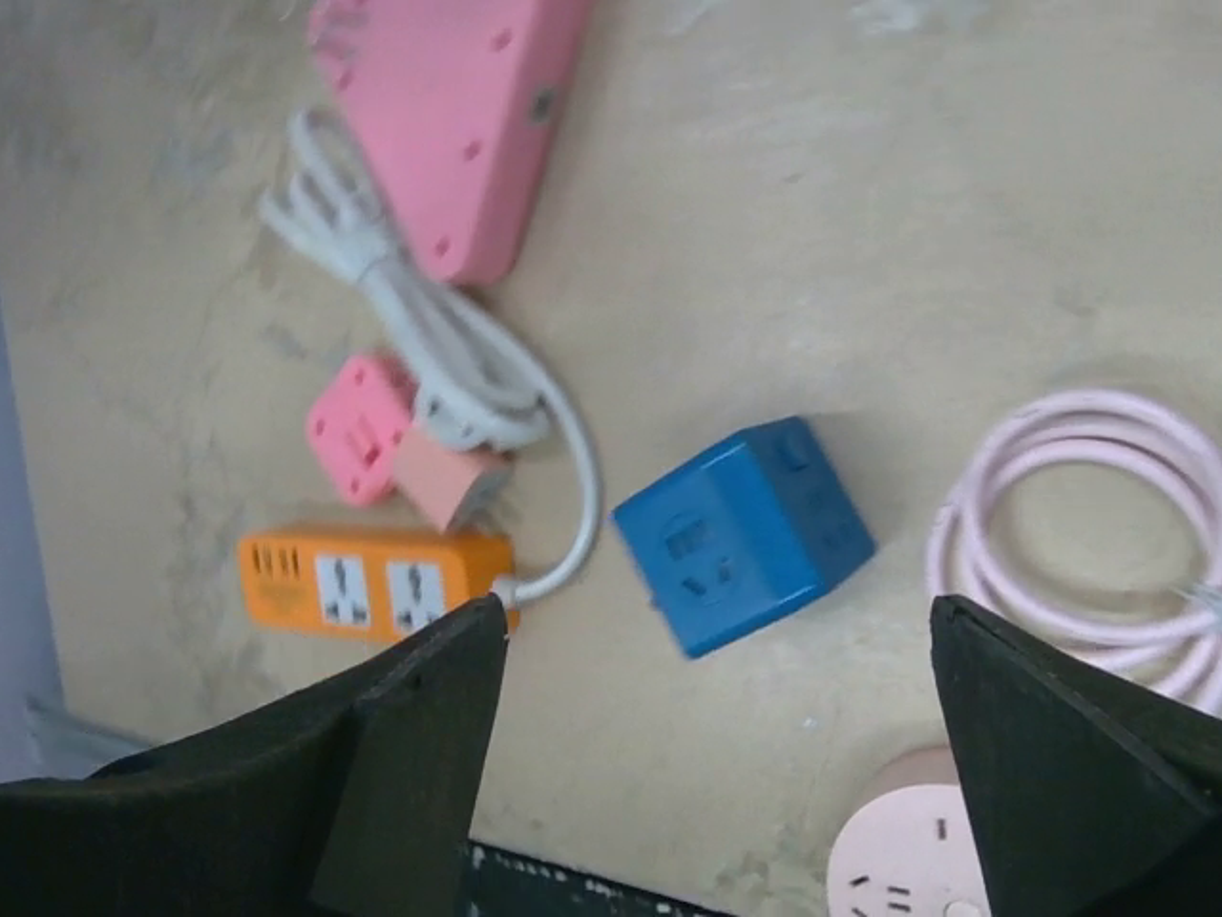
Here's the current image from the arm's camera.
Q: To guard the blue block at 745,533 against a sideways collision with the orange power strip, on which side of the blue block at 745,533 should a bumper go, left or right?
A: left
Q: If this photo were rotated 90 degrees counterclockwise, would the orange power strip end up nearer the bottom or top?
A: bottom
